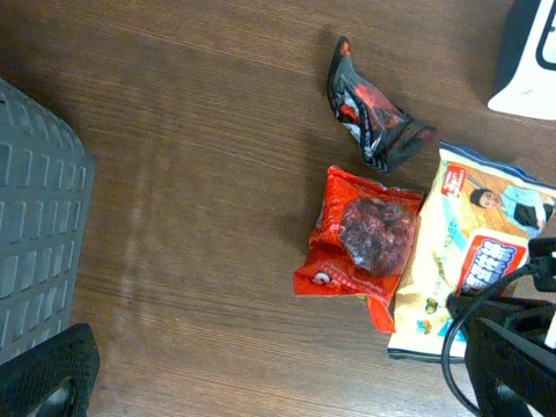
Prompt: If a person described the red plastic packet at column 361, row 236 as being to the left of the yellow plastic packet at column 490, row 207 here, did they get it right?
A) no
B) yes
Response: B

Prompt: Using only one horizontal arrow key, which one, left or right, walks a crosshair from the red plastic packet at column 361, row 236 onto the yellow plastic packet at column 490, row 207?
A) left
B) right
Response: B

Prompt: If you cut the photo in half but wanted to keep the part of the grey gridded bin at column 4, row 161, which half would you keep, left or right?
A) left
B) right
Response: A

